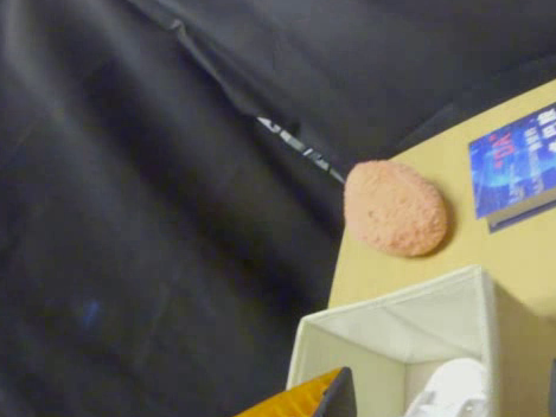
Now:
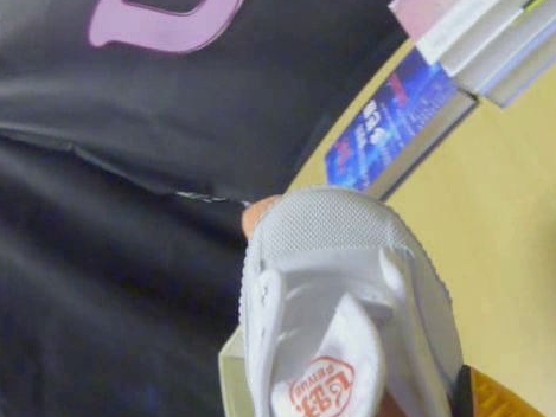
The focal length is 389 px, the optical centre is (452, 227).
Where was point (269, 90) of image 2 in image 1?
[420, 57]
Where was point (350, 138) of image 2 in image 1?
[514, 136]
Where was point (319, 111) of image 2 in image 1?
[450, 99]
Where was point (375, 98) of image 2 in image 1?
[555, 109]
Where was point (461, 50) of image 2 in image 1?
out of view
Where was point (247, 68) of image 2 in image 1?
[412, 25]
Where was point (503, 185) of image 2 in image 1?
out of view
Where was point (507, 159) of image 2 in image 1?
out of view
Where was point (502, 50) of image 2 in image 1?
out of view
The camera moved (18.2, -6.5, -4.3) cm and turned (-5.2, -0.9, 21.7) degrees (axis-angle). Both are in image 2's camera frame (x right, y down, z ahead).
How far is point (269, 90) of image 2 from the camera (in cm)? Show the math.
Same point in image 1: (420, 57)
Lens distortion: too large to triangulate
Depth by eye ≈ 70.0 cm
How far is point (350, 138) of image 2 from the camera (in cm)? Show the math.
Same point in image 1: (514, 136)
Lens distortion: too large to triangulate
Depth by eye ≈ 55.6 cm
